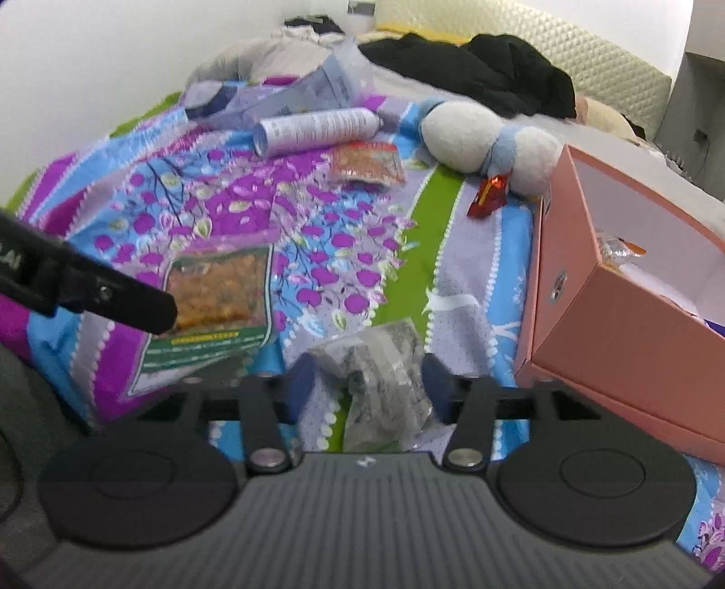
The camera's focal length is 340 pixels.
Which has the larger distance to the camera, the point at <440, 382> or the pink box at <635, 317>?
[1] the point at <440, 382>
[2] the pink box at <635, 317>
2

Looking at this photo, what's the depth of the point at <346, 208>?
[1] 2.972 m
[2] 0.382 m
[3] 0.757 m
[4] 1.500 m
2

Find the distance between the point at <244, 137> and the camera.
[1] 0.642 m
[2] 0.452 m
2

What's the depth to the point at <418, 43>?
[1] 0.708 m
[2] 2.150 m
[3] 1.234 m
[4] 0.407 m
1

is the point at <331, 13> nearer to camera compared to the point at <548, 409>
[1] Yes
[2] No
2

